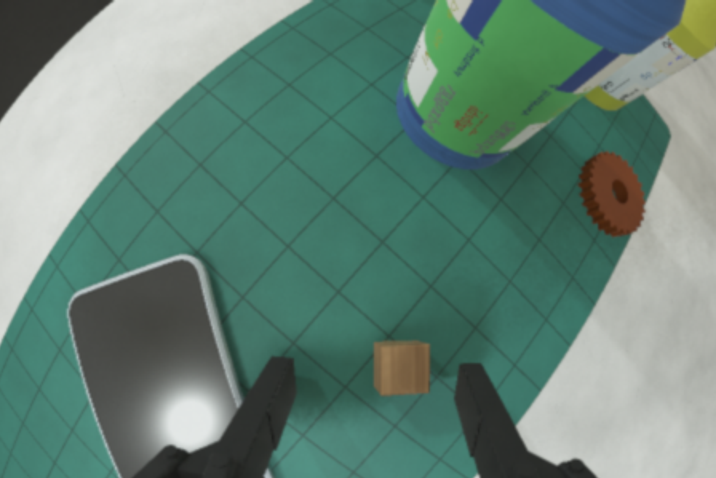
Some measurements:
Question: Distance the end effector must still advance to draw level with point (238, 256)?
Answer: 0.018 m

Question: What's the left-right and up-down distance between where the gripper is pointing and the bottle at (515, 67)?
Answer: right 0.041 m, then up 0.111 m

Question: how much do we shift the wrist sideways to center the fingers on the bottle at (664, 55)
Answer: right 0.151 m

Question: In this image, how far are the gripper's fingertips from the gear at (603, 200)?
Answer: 0.150 m

Question: Estimate how far the cube at (401, 368) sits to the left or right of the gripper tips.
Answer: right 0.010 m

Question: The phone at (171, 389): lateral and vertical shift needed to align the TCP?
Answer: left 0.082 m, then down 0.000 m

Question: is point (656, 469) on the gripper's right side
Answer: yes

Question: What lateral and vertical jog brings the TCP onto the line toward point (483, 338)?
Answer: right 0.048 m, then up 0.006 m

